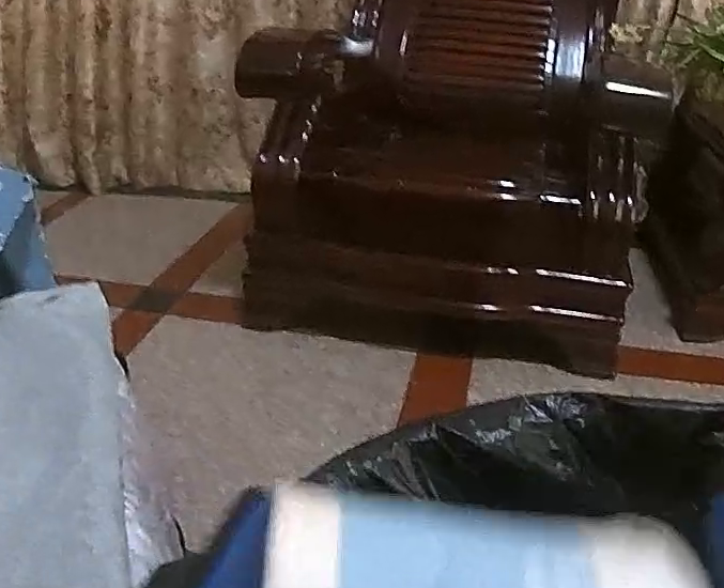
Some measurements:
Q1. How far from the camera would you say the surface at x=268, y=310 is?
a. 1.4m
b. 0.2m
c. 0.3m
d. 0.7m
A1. a. 1.4m

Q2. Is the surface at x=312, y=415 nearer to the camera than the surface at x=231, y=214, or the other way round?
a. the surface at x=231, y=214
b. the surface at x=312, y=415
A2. b. the surface at x=312, y=415

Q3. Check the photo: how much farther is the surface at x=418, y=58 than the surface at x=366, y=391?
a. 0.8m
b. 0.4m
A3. b. 0.4m

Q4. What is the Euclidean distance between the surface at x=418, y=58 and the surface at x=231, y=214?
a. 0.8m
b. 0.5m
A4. a. 0.8m

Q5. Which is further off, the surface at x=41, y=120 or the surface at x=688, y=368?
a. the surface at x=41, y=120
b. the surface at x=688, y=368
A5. a. the surface at x=41, y=120

